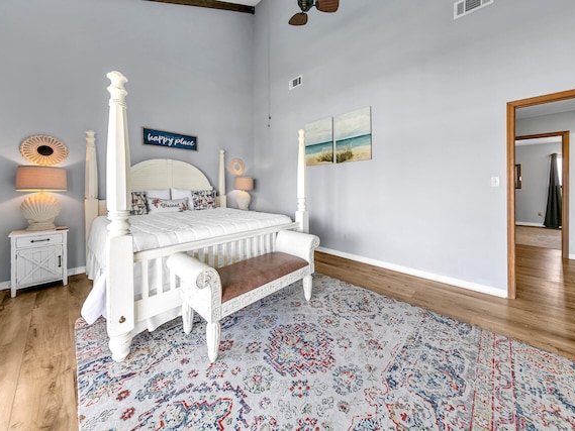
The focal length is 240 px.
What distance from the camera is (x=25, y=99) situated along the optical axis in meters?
2.85

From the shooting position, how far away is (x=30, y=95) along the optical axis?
2.88 metres

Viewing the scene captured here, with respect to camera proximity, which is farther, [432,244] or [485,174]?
[432,244]

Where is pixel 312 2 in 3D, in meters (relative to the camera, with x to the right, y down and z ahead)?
(0.27, -2.21, 2.51)

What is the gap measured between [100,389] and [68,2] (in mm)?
4299

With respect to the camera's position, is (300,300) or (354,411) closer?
(354,411)

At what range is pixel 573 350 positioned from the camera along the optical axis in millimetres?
1496

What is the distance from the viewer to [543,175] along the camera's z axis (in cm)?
651

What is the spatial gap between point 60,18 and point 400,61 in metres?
4.16

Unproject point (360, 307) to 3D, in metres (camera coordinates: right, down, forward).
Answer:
(0.66, 0.83, 2.16)

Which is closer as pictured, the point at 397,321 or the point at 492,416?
the point at 492,416

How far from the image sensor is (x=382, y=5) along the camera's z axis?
3.07 metres

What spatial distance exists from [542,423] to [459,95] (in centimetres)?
273

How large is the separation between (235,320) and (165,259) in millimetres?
748

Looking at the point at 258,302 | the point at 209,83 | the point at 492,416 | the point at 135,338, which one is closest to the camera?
the point at 492,416

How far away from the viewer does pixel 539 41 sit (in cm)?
205

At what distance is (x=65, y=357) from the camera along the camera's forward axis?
1.63 meters

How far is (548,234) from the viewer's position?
522cm

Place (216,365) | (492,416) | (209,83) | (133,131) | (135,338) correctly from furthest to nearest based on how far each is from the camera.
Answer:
(209,83) > (133,131) > (135,338) > (216,365) > (492,416)

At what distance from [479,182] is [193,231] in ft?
9.20

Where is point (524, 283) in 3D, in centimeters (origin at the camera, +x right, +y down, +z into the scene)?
(262, 75, 257)

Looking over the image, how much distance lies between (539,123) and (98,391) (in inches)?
258

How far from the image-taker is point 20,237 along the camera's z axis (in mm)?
2528
